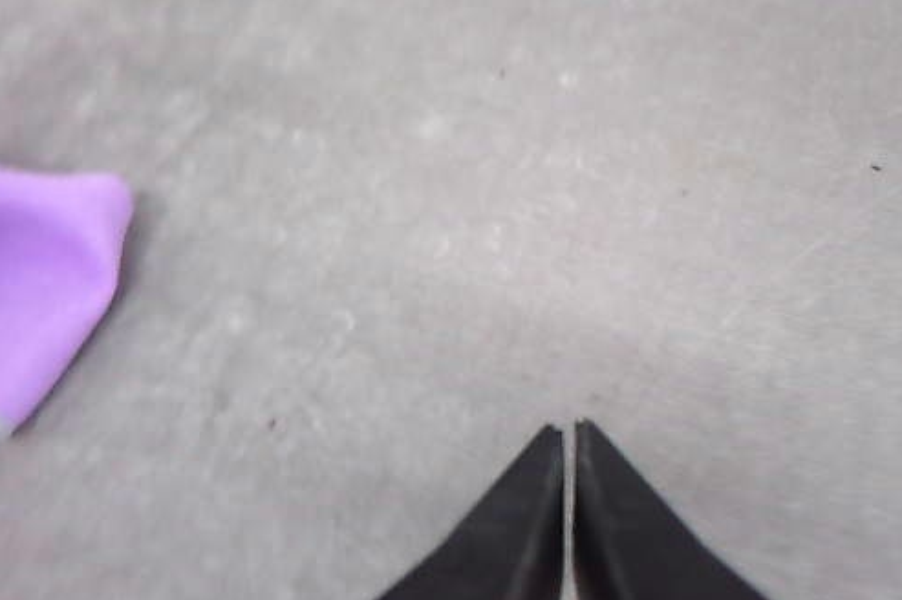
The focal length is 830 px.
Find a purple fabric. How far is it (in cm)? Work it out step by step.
Location: (44, 242)
Edges: (48, 174), (48, 392)
Span in pixels = 392 - 174 = 218 px
Physical span ≈ 9.7 cm
Distance from the camera = focal length * physical span / span in pixels = 830 * 9.7 / 218 = 36.9 cm
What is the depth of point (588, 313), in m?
0.412
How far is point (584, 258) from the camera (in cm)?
43.0
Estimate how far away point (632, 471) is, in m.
0.106
